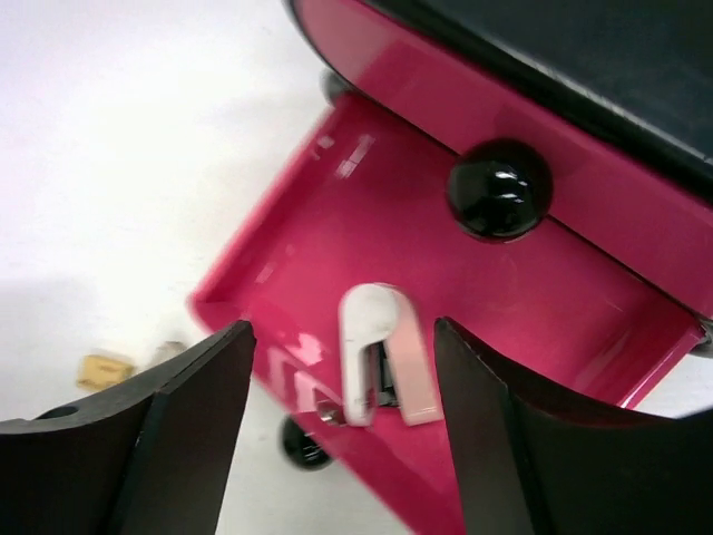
- Estimate depth: the point at 58,402. (in meters)
= 0.309
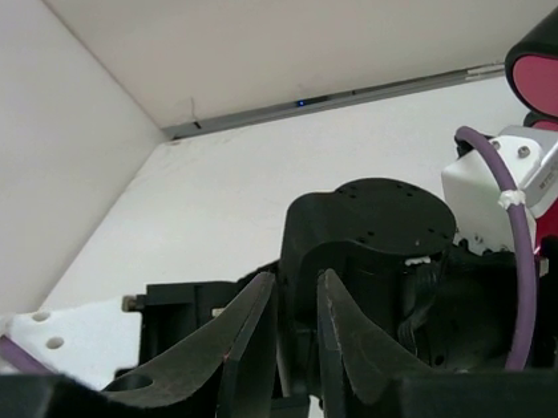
- Estimate depth: the point at 362,48. (in meters)
= 0.743
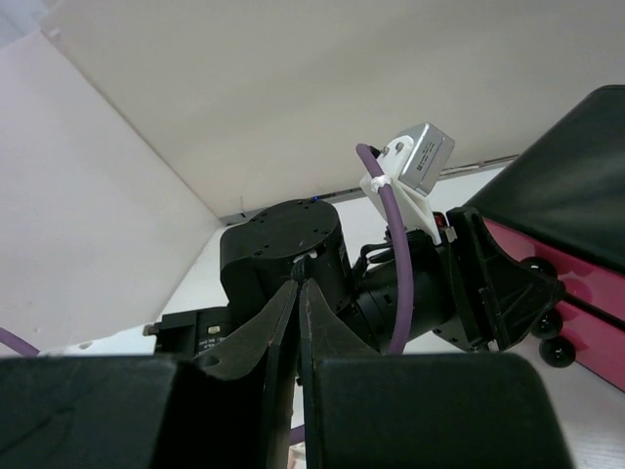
- Estimate depth: the point at 482,432. (in meters)
= 0.029
